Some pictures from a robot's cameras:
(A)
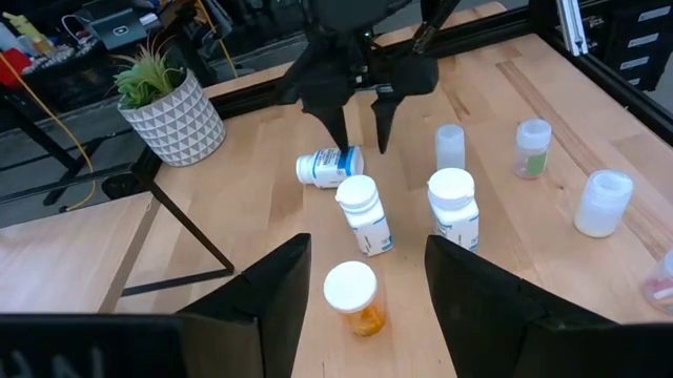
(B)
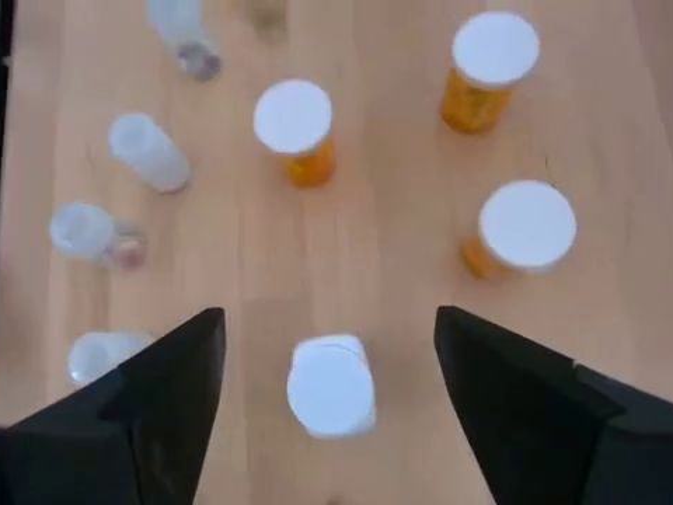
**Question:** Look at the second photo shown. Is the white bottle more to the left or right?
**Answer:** left

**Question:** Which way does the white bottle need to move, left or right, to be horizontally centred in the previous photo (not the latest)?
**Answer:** left

